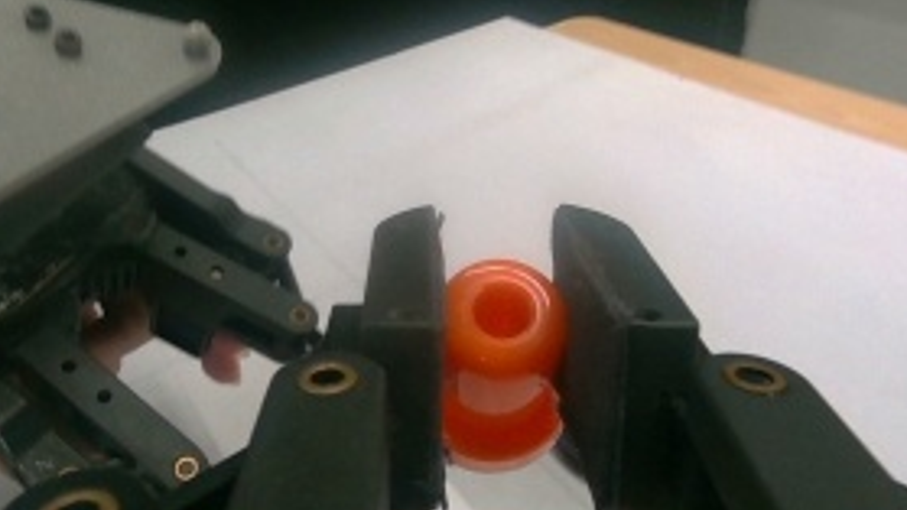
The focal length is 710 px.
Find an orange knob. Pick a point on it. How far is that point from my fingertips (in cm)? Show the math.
Where the fingertips would meet: at (490, 267), depth: about 11.2 cm
Orange knob: at (505, 306), depth: about 9.3 cm
Ahead = object depth - fingertip depth = 9.3 - 11.2 = -1.9 cm
Right of the fingertips: about 0.0 cm
Down from the fingertips: about 0.4 cm
Total distance = sqrt(ahead^2 + right^2 + down^2) = sqrt((-1.9)^2 + 0.0^2 + 0.4^2) = 1.9 cm
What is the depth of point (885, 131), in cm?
45.4
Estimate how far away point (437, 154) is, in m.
0.45
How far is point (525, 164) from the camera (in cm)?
42.5
